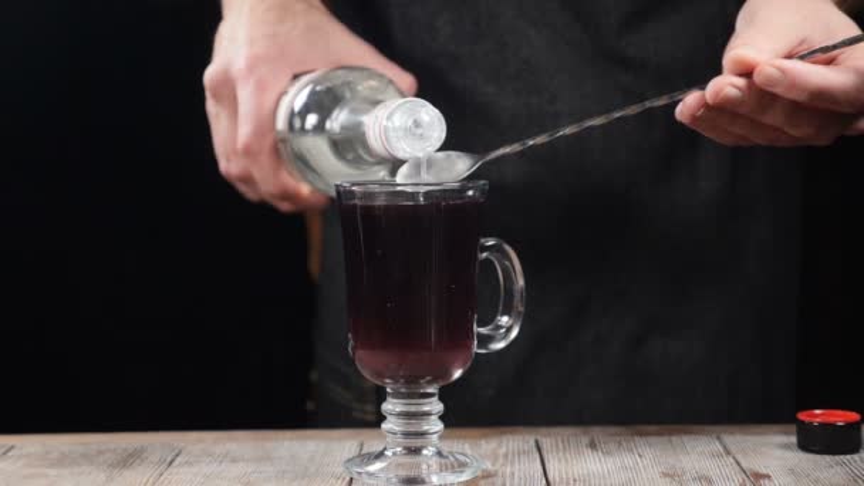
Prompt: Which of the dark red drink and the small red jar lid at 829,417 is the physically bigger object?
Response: dark red drink

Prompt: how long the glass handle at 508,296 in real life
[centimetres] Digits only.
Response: 5.4

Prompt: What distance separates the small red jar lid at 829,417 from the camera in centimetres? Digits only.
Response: 104.1

